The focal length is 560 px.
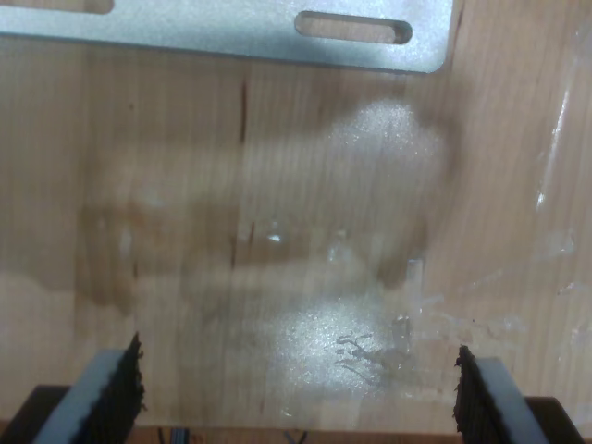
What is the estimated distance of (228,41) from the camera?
15.1 cm

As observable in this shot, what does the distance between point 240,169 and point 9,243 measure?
0.067 m

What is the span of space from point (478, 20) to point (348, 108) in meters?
0.045

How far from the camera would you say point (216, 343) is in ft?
0.563

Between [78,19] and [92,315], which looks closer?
[78,19]

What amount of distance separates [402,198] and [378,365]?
0.178 feet

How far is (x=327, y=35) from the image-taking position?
15.5cm

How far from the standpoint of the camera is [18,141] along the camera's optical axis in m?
0.154

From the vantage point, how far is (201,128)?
0.521ft

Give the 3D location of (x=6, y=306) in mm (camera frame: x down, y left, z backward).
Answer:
(25, 85, -162)

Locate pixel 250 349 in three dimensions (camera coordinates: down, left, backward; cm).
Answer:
(4.0, 1.6, -17.3)

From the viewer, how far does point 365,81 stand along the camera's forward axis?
0.162 meters

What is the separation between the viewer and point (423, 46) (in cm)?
15.7

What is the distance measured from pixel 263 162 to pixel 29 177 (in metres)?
0.064

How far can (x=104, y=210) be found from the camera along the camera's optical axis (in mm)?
160

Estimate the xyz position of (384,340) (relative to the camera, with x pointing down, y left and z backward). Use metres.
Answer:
(0.038, -0.026, -0.179)

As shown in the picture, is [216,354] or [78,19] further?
[216,354]

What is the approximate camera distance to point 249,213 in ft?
0.542

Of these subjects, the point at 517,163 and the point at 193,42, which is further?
the point at 517,163

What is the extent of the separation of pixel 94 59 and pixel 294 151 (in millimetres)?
59

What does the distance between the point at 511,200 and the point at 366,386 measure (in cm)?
7.4
